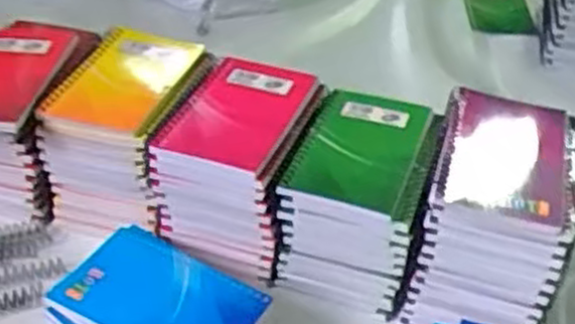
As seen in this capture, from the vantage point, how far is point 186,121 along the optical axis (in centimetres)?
57.4

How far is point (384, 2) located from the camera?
880 mm

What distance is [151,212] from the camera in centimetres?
60.3

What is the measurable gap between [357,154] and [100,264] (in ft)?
0.642

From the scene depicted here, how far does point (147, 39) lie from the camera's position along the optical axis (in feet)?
2.167

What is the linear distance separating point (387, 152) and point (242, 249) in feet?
0.420

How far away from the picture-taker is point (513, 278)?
1.714 feet

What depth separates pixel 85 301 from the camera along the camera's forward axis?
1.767 feet

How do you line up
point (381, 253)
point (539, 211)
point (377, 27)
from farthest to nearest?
point (377, 27), point (381, 253), point (539, 211)

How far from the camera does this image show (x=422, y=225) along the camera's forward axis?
521 millimetres

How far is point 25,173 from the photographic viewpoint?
61.4 centimetres

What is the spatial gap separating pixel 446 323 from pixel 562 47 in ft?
1.340

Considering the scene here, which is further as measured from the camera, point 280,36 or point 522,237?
point 280,36

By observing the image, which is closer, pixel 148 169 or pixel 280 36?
pixel 148 169

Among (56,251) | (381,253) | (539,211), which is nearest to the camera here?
(539,211)

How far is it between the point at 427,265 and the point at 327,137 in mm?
118

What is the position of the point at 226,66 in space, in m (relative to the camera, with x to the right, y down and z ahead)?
(-0.048, -0.075, 0.630)

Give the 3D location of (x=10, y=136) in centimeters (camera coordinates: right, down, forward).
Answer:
(-20.2, -1.9, 59.0)

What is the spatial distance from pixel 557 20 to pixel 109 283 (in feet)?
1.745

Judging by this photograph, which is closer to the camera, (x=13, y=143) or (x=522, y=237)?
(x=522, y=237)

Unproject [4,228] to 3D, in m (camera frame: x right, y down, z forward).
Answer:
(-0.225, 0.053, 0.643)

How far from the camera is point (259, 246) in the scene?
1.913 feet

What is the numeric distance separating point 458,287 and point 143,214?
0.781ft
